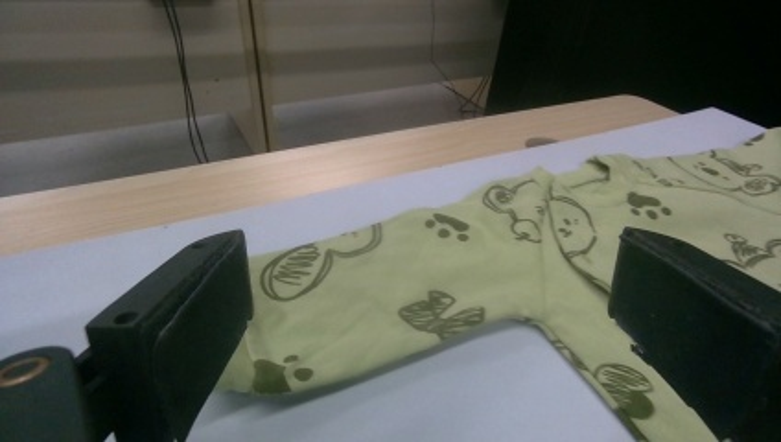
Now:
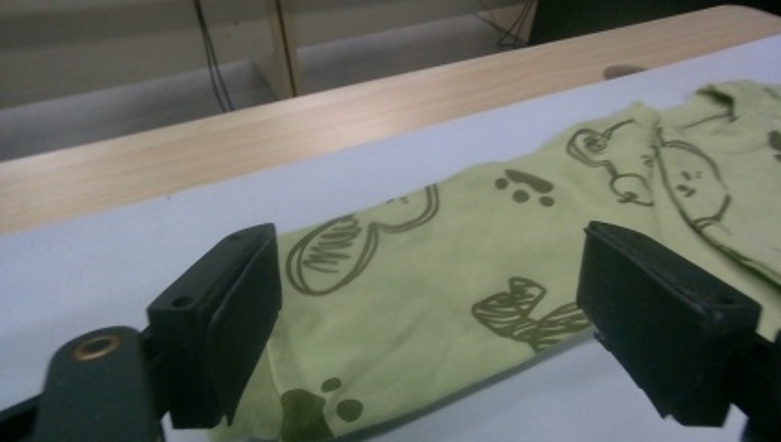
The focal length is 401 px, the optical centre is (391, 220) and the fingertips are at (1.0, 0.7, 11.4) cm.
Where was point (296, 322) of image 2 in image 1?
[266, 318]
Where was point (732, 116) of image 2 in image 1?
[607, 180]
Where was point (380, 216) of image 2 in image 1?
[335, 245]
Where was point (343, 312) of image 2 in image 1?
[303, 312]
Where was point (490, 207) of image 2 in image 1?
[420, 240]
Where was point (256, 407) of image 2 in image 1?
[237, 367]
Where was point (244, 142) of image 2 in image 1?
[226, 186]
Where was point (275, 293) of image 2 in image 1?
[246, 299]
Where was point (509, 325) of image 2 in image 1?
[425, 322]
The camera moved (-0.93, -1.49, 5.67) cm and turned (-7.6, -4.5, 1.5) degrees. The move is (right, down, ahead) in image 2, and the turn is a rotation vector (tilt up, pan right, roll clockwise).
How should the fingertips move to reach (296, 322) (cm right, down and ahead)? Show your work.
Same point in image 1: (266, 318)
Lens distortion: small
Corrected for the turn = (266, 318) rotated by (7.6, 4.5, -1.5) degrees = (304, 264)
Shift in y = 264 - 322 = -58 px
Pixels from centre = 264 - 220 = 44 px
Depth = (focal length * move down - pixels from centre * move ahead) / shift = (401 * (-1.49) - 44 * 5.67) / (-58) = (-597.49 - 249.48) / (-58) = -846.97 / (-58) = 14.6 cm
Right of the camera = (x - centre x) * depth / focal length = (296 - 391) * 14.6 / 401 = -3.5 cm
Down from the camera = (y - centre y) * depth / focal length = (322 - 220) * 14.6 / 401 = 3.7 cm
Offset = (right, down, depth) - fingertips = (-3.5, 3.7, 14.6) - (1.0, 0.7, 11.4) = (-4.5, 3.0, 3.2) cm
Between the fingers? no
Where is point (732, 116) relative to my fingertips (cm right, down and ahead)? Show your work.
Same point in image 1: (607, 180)
Lens distortion: small
Corrected for the turn = (607, 180) rotated by (7.6, 4.5, -1.5) degrees = (654, 115)
Shift in x = 654 - 732 = -78 px
Pixels from centre = 654 - 391 = 263 px
Depth = (focal length * move right - pixels from centre * move ahead) / shift = (401 * (-0.93) - 263 * 5.67) / (-78) = (-372.93 - 1491.21) / (-78) = -1864.14 / (-78) = 23.9 cm
Right of the camera ≈ 20.5 cm
Down from the camera ≈ -6.2 cm
Offset = (right, down, depth) - fingertips = (20.5, -6.2, 23.9) - (1.0, 0.7, 11.4) = (19.5, -6.9, 12.5) cm
Between the fingers? no
